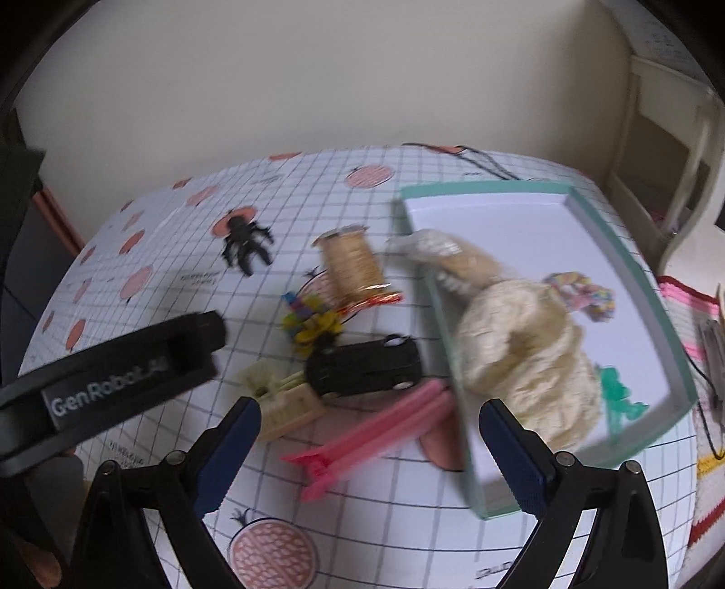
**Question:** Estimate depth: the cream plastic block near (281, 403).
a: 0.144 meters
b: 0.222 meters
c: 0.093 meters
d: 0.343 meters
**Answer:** a

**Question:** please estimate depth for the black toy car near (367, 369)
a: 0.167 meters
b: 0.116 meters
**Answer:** a

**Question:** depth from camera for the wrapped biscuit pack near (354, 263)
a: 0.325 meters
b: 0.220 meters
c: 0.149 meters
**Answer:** b

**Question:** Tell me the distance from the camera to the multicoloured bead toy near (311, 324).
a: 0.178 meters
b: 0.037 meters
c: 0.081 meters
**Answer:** a

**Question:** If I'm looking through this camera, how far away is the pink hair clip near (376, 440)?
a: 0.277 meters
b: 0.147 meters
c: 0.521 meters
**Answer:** b

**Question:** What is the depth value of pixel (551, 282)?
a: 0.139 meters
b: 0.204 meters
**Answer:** b

